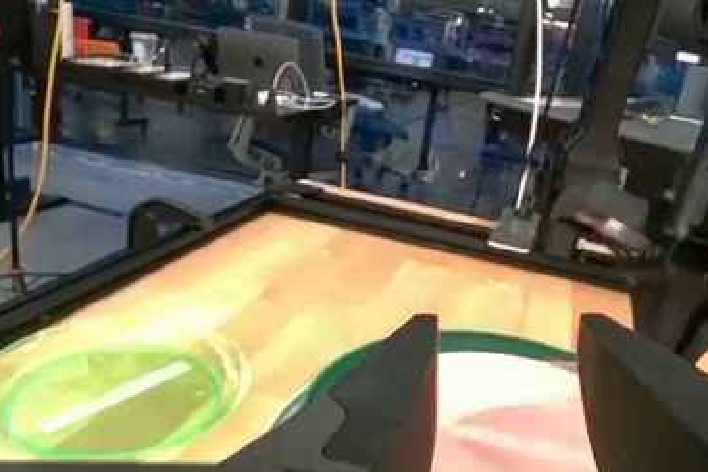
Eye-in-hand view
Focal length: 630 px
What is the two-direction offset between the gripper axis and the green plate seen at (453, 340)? You'd move 8 mm left and 162 mm down.
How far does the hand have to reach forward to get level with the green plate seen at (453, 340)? About 281 mm, forward only.
